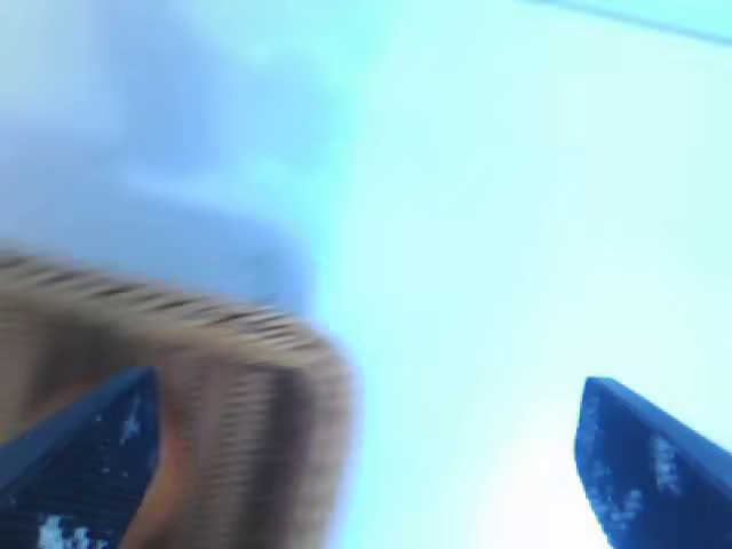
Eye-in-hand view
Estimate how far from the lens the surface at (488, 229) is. 321 millimeters
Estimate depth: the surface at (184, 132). 321 millimeters
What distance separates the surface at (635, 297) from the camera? 319 millimeters
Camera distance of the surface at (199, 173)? 320 millimeters
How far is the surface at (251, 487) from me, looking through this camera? 308 millimeters
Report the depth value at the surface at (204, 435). 308 millimeters
